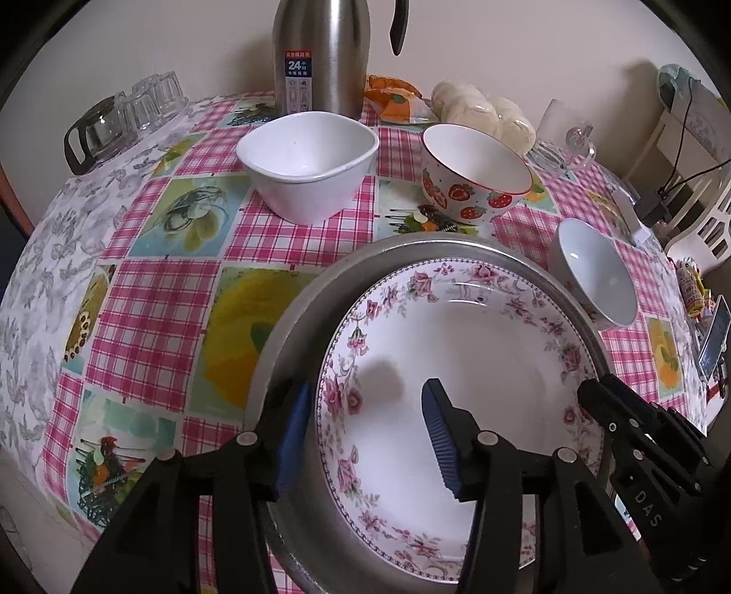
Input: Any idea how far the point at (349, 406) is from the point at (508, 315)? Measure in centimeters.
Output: ~12.0 centimeters
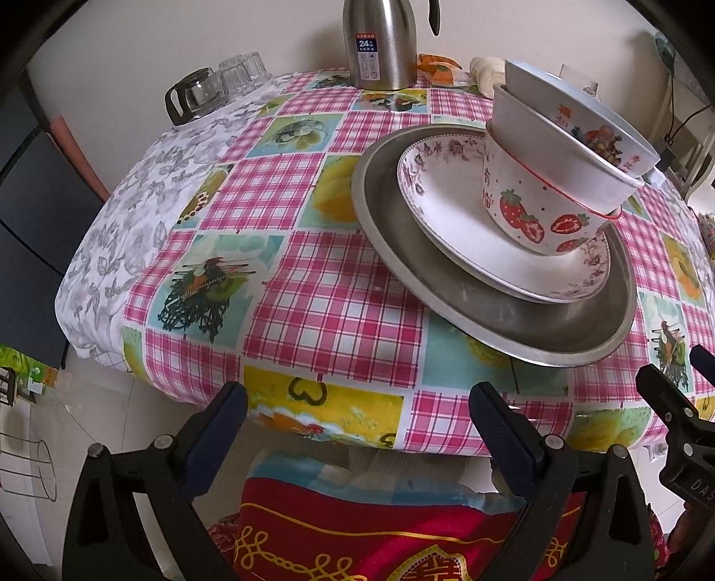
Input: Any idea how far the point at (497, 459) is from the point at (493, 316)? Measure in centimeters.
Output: ~9.9 centimeters
